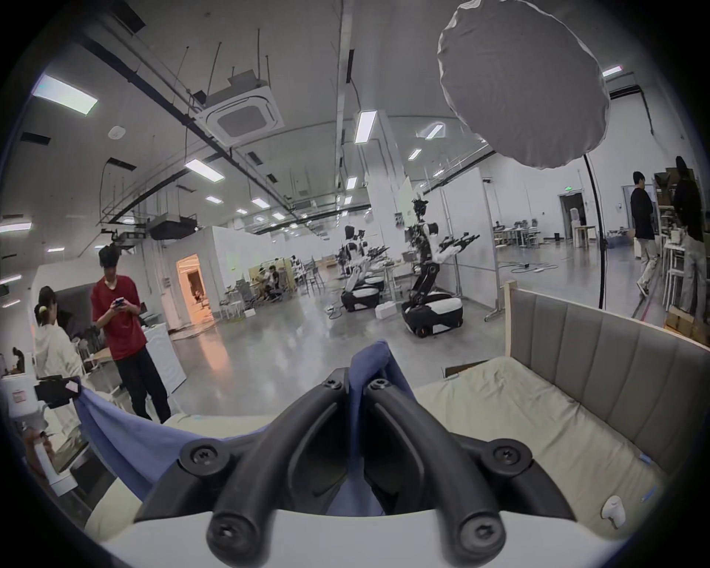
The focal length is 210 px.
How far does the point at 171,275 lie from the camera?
5701 mm

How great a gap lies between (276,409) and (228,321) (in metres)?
4.812

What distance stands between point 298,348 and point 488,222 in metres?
2.943

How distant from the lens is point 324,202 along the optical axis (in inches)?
316.51

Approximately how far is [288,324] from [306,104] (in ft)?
18.213

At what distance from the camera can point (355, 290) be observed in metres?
3.949

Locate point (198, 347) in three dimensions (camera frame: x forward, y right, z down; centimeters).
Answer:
(357.9, -334.6, 133.9)

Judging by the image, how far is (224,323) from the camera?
5302 mm

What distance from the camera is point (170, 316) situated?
5421mm

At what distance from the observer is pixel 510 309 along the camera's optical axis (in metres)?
0.819

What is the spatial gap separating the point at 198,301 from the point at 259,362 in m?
5.918

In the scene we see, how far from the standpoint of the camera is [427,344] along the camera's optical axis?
83.94 inches

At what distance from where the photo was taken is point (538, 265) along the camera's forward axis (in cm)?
392.0

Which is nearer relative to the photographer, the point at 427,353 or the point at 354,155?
the point at 427,353

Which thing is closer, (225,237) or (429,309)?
(429,309)

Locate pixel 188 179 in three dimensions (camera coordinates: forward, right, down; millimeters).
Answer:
(5075, -5632, -3560)

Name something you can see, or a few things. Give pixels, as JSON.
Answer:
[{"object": "grey upholstered backrest", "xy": [615, 364]}]

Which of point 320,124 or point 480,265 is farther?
point 320,124
